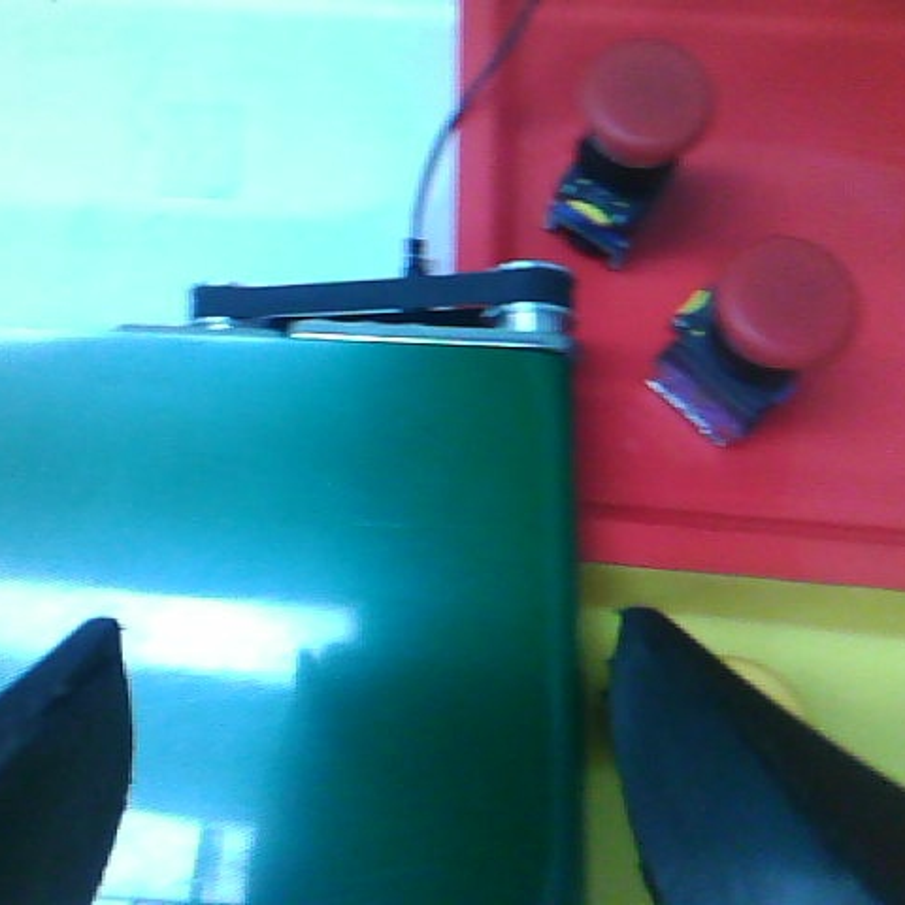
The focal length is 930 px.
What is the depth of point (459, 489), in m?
0.249
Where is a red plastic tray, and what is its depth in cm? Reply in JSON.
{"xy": [839, 146], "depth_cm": 35.1}
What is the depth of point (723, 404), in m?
0.297
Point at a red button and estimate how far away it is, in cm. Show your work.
Position in the image: (647, 93)
Endpoints: (585, 103), (711, 103)
Size in pixels = 711 - 585 = 126 px
Actual size ≈ 3.6 cm
Distance = focal length * actual size / size in pixels = 930 * 3.6 / 126 = 26.6 cm
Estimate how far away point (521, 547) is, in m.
0.245
